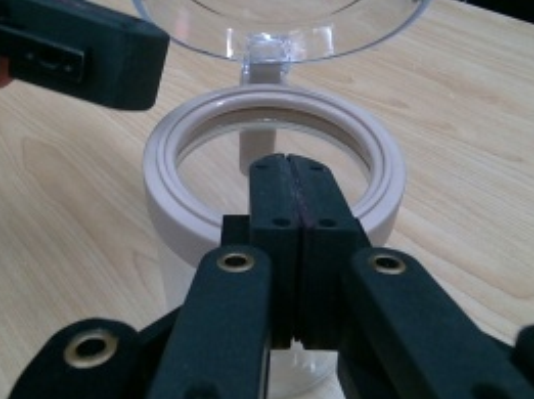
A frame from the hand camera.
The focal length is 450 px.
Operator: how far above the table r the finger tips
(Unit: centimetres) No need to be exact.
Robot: About 10cm
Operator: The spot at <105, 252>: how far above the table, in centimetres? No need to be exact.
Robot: About 0cm
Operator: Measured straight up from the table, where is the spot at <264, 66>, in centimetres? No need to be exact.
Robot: About 10cm
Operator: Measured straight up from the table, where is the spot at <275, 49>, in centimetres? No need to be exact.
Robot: About 10cm
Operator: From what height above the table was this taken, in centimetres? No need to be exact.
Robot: About 18cm
